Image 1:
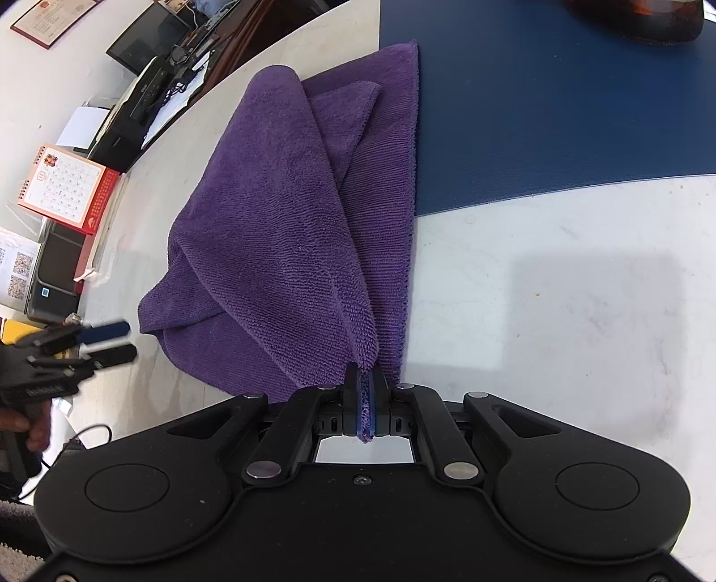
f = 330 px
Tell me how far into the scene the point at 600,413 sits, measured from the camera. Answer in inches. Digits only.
4.0

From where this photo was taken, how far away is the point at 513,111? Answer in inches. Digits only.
6.3

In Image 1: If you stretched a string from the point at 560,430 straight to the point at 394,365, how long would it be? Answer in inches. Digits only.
3.9

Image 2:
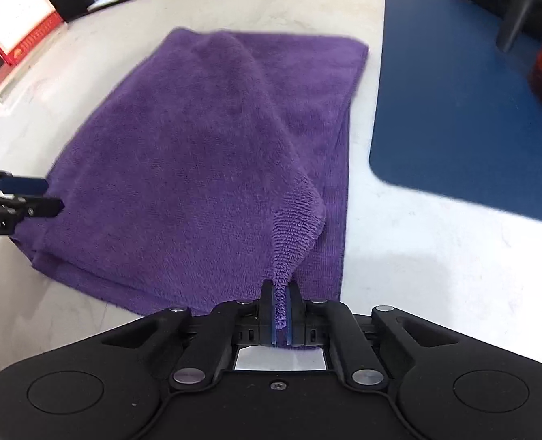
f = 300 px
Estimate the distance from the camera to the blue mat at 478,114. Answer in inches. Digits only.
8.4

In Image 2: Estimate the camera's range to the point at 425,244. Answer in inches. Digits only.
6.8

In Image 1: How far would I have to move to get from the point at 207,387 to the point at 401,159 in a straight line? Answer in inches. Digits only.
8.5

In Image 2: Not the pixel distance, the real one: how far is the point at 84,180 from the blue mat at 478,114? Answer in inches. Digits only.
14.1

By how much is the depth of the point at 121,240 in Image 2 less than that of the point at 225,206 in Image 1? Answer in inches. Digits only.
2.5

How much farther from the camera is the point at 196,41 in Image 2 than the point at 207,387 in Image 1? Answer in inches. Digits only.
2.6

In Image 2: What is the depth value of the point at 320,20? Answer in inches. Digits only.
12.1

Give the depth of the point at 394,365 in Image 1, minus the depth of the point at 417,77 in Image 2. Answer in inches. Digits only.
-3.2

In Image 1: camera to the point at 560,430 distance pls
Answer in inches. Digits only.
2.5

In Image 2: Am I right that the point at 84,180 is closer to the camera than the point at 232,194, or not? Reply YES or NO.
NO.

